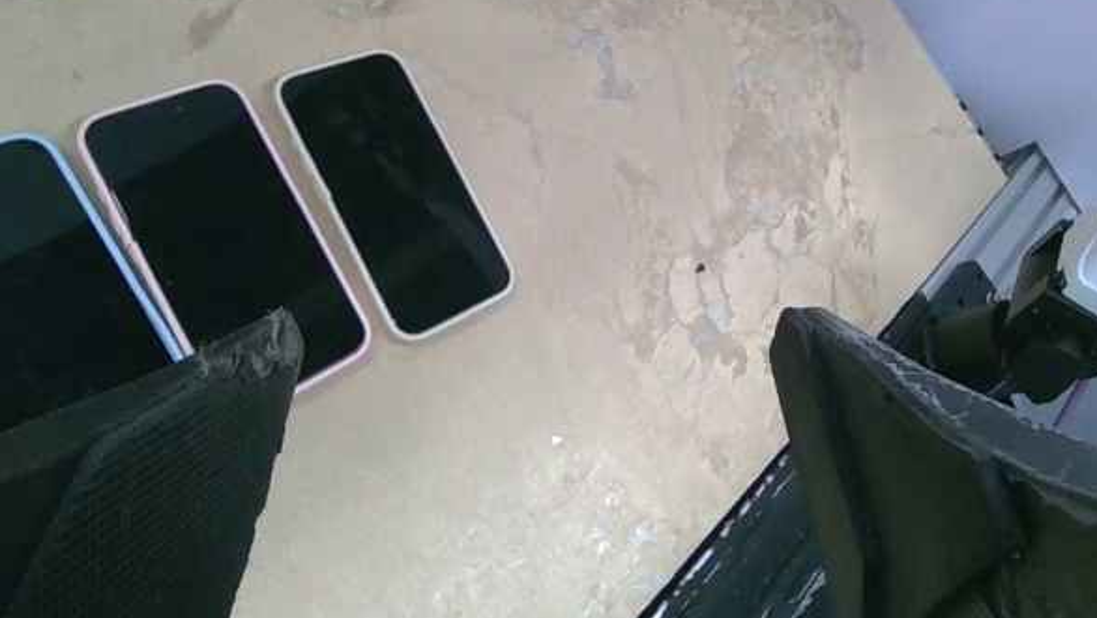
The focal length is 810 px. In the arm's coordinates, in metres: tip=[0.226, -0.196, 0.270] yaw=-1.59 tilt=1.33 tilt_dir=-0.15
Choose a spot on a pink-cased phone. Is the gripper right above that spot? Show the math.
Pink-cased phone: pixel (88, 160)
Going straight down, the gripper lands at: (286, 479)
Error right in the image ≈ -0.106 m
Error up in the image ≈ 0.120 m
Image right, in the arm's axes = (cos(yaw), sin(yaw)) = (cos(-1.59), sin(-1.59)) = (-0.019, -1.000)
Image up, in the arm's axes = (-sin(yaw), cos(yaw)) = (1.000, -0.019)
Move = error right · image right + error up · image up = -0.106 · (-0.019, -1.000) + 0.120 · (1.000, -0.019) = (0.122, 0.104) m
New position = tip + move = (0.226, -0.196) + (0.122, 0.104) = (0.348, -0.092) m
Length of the move = √(0.122² + 0.104²) = 0.160 m
Lined up (within 0.02 m)? 0.160 ≥ 0.02, so no
